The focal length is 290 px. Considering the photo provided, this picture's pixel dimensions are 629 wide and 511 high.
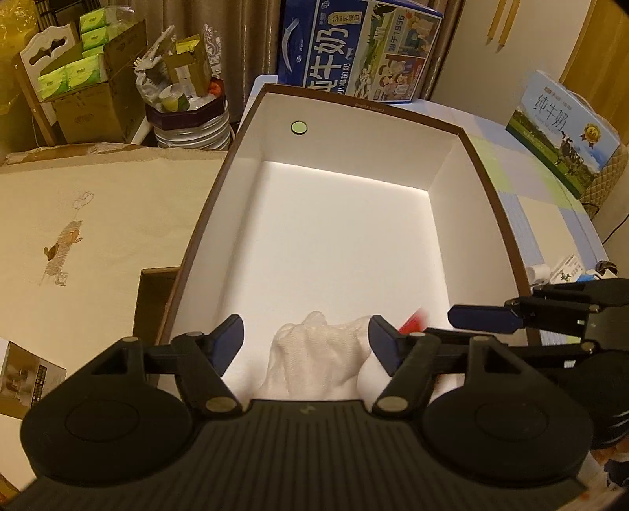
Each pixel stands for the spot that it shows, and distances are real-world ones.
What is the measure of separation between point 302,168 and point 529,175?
0.498 m

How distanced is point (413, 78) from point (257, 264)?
486 millimetres

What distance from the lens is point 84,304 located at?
489mm

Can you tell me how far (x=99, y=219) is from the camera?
2.023ft

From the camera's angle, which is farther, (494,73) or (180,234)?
(494,73)

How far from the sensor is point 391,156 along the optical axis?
0.345 metres

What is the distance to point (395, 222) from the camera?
1.132ft

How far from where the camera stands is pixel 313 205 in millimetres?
341

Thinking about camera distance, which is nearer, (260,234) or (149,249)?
(260,234)

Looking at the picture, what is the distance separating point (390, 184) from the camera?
1.251 ft

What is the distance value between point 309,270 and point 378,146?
0.175m

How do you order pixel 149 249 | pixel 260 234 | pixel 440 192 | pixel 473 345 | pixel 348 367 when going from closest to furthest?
1. pixel 473 345
2. pixel 348 367
3. pixel 260 234
4. pixel 440 192
5. pixel 149 249

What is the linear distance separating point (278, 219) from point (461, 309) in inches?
8.37

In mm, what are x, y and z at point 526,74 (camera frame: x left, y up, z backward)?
(-678, 541, -593)

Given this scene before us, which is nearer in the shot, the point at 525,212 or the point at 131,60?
the point at 525,212

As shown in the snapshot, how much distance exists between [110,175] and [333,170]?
2.310 feet

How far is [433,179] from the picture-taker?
366 mm

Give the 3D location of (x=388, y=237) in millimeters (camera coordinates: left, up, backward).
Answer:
(-94, 13, -330)

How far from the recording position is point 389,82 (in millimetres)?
476

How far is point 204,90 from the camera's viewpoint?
33.38 inches

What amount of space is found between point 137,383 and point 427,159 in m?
0.372

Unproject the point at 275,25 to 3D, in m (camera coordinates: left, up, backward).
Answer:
(0.144, 1.018, -1.049)

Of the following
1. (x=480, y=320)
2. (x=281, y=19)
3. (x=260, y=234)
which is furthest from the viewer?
(x=281, y=19)
